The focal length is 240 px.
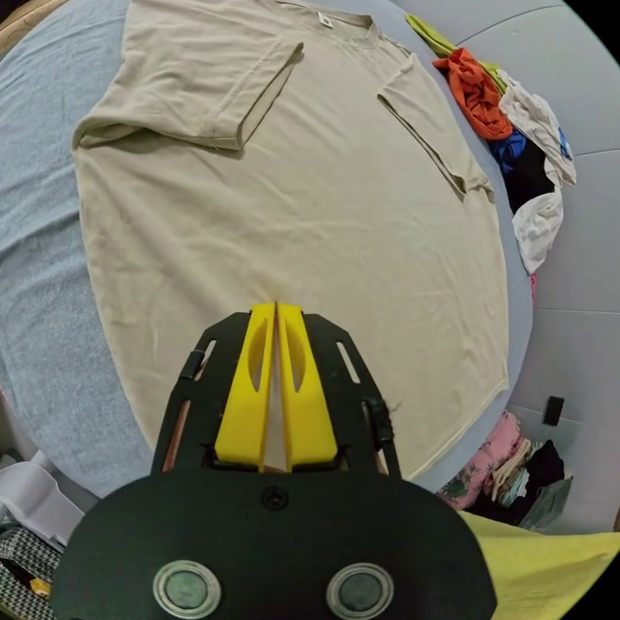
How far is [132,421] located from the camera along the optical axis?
0.141m

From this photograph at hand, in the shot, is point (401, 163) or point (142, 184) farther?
point (401, 163)

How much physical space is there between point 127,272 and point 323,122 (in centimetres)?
24.7

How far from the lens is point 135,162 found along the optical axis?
0.433ft

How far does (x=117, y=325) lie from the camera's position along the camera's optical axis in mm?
136

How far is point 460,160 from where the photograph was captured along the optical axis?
0.356 metres

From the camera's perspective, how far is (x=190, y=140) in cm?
14.7

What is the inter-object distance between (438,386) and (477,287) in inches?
7.66

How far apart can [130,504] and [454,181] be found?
50.0cm

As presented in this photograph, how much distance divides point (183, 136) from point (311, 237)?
0.140 metres

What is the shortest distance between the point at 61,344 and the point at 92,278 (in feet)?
0.190

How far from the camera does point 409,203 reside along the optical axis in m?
0.280

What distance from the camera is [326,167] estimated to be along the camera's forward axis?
0.717ft

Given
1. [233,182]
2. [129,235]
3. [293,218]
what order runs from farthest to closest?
[293,218], [233,182], [129,235]

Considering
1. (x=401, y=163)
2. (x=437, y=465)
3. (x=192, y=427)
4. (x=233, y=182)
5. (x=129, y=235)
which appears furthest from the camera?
(x=437, y=465)

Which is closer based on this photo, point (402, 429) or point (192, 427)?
point (192, 427)

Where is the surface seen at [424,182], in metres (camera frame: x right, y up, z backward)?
(0.171, 0.181, -0.301)

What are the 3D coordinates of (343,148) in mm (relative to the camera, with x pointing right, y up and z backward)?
(43, 176, -230)

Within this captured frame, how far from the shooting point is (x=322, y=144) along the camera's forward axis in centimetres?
21.7

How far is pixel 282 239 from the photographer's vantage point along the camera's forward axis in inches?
7.76

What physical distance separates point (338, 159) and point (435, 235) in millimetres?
176

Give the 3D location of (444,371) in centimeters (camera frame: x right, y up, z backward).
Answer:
(20.5, -9.0, -32.8)

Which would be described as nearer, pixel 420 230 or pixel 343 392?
pixel 343 392
